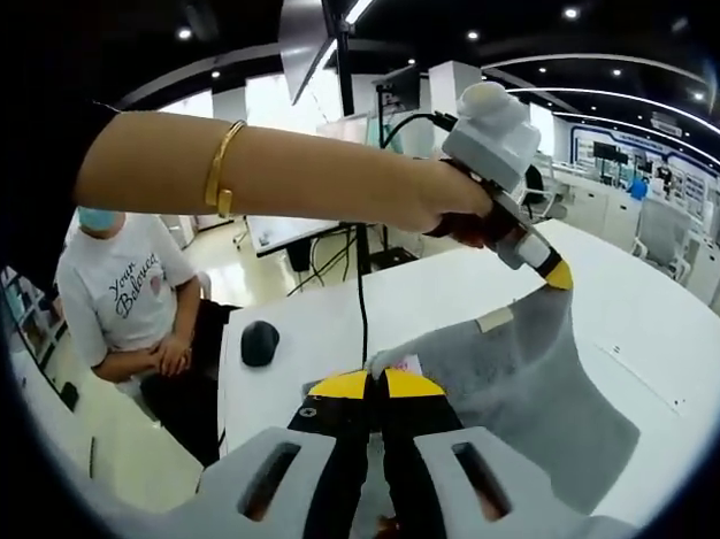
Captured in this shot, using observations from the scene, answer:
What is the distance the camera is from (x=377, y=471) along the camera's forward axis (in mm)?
192

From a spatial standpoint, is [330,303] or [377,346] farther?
[330,303]

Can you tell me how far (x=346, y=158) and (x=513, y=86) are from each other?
6375 mm

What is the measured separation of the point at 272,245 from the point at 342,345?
0.253 m

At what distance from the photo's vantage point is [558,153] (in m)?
4.298

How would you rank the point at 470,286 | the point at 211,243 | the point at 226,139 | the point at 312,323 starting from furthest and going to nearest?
the point at 211,243
the point at 470,286
the point at 312,323
the point at 226,139

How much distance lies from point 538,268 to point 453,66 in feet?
15.196

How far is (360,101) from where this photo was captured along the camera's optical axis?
149.13 inches

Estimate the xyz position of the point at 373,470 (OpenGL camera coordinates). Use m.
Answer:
(0.011, -0.214, -0.194)

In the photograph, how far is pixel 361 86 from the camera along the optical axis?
3674 mm

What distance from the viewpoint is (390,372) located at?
0.358ft

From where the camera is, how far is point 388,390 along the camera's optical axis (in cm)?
9.4

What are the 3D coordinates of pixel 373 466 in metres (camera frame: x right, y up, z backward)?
(0.011, -0.211, -0.198)

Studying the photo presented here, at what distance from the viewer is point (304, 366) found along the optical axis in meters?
0.341

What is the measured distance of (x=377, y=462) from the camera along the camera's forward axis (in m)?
0.201

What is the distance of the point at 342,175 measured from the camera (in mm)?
149

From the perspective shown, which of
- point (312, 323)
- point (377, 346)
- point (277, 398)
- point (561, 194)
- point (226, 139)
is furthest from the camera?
point (561, 194)

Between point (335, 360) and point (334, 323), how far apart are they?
86mm

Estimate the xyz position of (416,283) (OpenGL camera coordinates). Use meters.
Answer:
(0.120, -0.029, -0.505)

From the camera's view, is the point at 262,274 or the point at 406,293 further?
the point at 262,274

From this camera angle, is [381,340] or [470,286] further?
[470,286]

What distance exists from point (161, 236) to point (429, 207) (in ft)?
2.359

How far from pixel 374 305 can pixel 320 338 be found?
12.3 cm
